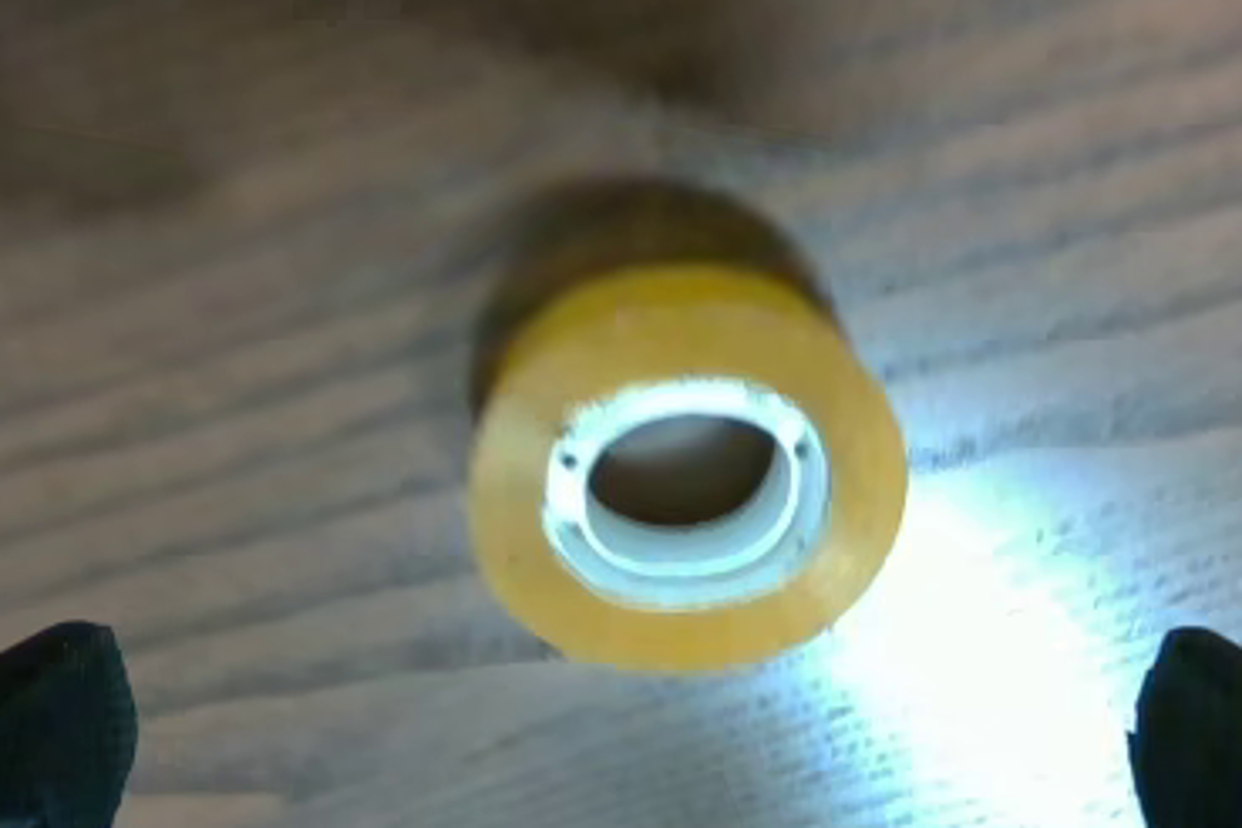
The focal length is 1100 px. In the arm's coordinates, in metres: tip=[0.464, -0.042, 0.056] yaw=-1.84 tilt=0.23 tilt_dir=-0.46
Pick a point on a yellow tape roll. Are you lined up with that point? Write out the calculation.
Yellow tape roll: at (671, 338)
Spot straight below the gripper: (602, 477)
Error right in the image ≈ 0.008 m
Error up in the image ≈ 0.020 m
Image right, in the arm's axes = (cos(yaw), sin(yaw)) = (cos(-1.84), sin(-1.84)) = (-0.266, -0.964)
Image up, in the arm's axes = (-sin(yaw), cos(yaw)) = (0.964, -0.266)
Move = error right * image right + error up * image up = 0.008 * (-0.266, -0.964) + 0.020 * (0.964, -0.266) = (0.017, -0.013) m
Goal = tip + move = (0.464, -0.042) + (0.017, -0.013) = (0.481, -0.055) m
Distance to move = sqrt(0.017^2 + (-0.013)^2) = 0.021 m
Lined up (within 0.02 m)? 0.021 >= 0.02, so no
